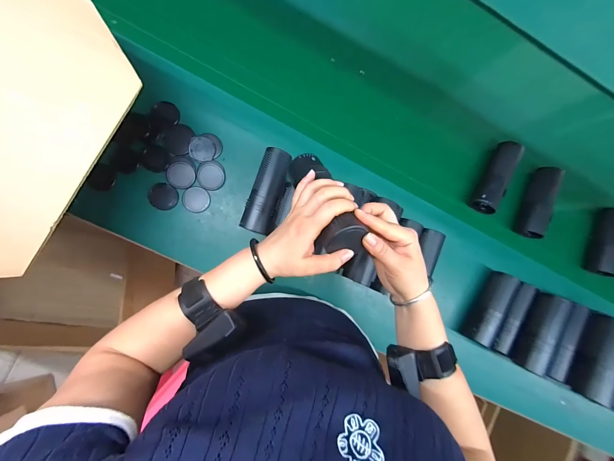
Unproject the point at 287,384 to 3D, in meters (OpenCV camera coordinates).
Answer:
(-0.015, 0.117, 0.205)

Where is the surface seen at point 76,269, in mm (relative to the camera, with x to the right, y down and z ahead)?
(-814, 137, 960)

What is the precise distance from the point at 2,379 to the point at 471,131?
1913mm

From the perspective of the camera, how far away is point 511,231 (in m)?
0.642

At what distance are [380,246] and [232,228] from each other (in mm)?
331

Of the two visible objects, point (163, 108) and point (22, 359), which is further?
point (22, 359)

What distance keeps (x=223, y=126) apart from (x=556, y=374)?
85.0cm

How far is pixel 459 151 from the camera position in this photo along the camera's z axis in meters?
0.740

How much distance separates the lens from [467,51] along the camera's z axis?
135.9 cm

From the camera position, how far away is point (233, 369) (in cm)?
21.6

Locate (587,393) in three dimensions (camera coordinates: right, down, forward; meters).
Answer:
(0.547, 0.317, 0.529)

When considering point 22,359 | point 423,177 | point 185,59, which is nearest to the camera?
point 185,59

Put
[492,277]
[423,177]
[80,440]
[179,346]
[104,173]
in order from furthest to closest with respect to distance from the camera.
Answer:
[423,177] → [492,277] → [104,173] → [179,346] → [80,440]

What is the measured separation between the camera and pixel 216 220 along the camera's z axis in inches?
21.45

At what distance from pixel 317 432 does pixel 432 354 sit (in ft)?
0.662

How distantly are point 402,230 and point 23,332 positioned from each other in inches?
48.97

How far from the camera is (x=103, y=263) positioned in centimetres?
100.5

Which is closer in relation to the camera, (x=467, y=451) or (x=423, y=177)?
(x=467, y=451)

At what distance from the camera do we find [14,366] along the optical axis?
43.87 inches

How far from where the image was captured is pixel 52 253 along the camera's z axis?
89.1 centimetres

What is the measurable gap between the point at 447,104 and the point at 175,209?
2.501 feet

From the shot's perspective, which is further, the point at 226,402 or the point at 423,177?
the point at 423,177

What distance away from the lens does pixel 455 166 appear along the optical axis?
74.6 cm
